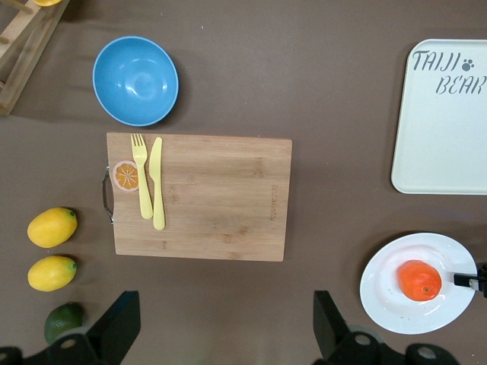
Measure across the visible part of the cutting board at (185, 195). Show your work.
True size ≈ 32.3 cm
Opposite edges: (113, 192), (288, 200)
Size in the image = sqrt((288 - 113)^2 + (200 - 192)^2) = 175 px
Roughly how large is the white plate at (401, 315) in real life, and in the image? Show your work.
True size ≈ 22.9 cm
Opposite edges: (365, 310), (471, 257)
Size in the image = sqrt((471 - 365)^2 + (310 - 257)^2) = 119 px
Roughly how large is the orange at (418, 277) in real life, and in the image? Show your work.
True size ≈ 7.4 cm
Opposite edges: (414, 260), (424, 300)
Size in the image = sqrt((424 - 414)^2 + (300 - 260)^2) = 41 px
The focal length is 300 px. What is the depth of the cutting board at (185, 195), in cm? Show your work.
Depth = focal length * true size / size in the image = 300 * 32.3 / 175 = 55.4 cm
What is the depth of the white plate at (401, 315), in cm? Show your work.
Depth = focal length * true size / size in the image = 300 * 22.9 / 119 = 57.7 cm
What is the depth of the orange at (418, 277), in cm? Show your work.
Depth = focal length * true size / size in the image = 300 * 7.4 / 41 = 54.1 cm
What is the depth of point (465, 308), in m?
0.597
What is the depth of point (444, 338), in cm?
63.6
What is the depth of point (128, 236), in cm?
56.4
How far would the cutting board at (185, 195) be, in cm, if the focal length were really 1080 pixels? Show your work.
Depth = focal length * true size / size in the image = 1080 * 32.3 / 175 = 199.3 cm
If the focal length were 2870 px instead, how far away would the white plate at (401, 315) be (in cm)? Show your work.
Depth = focal length * true size / size in the image = 2870 * 22.9 / 119 = 552.3 cm
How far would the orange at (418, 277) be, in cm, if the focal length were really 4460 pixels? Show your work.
Depth = focal length * true size / size in the image = 4460 * 7.4 / 41 = 805.0 cm
